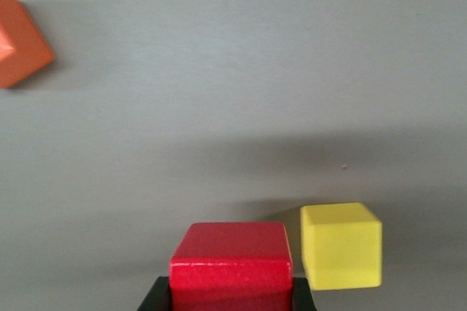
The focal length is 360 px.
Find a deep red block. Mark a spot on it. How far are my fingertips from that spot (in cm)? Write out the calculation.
Where the fingertips would meet: at (231, 296), depth: about 16.4 cm
Deep red block: at (231, 290), depth: about 14.4 cm
Ahead = object depth - fingertip depth = 14.4 - 16.4 = -2.0 cm
Right of the fingertips: about 0.1 cm
Down from the fingertips: about -1.0 cm
Straight-line distance = sqrt(ahead^2 + right^2 + down^2) = sqrt((-2.0)^2 + 0.1^2 + (-1.0)^2) = 2.2 cm
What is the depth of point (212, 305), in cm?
14.5
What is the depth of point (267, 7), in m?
0.266
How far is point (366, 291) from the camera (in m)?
0.307
